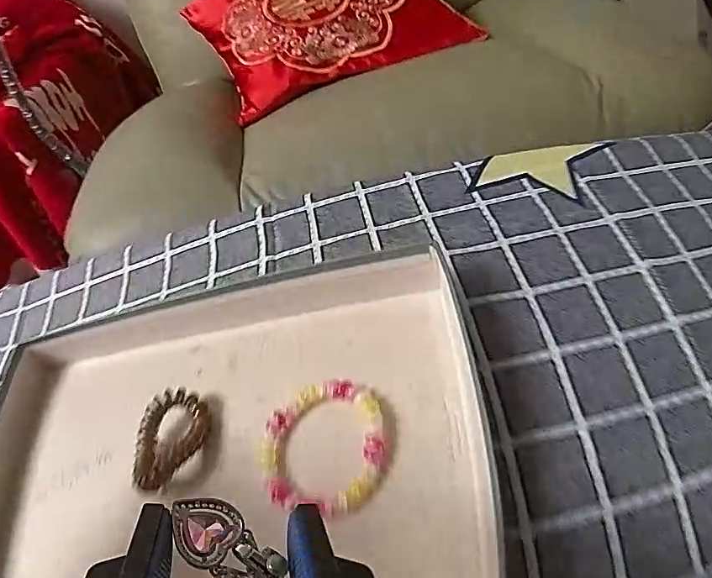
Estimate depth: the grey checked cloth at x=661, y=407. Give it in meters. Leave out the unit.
0.221

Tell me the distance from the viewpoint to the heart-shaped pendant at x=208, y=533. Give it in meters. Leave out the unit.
0.113

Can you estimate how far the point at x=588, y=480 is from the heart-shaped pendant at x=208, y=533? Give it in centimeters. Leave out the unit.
17.3

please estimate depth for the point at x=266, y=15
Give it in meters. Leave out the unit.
0.770

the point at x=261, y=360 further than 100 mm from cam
yep

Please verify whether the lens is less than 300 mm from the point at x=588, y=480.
yep

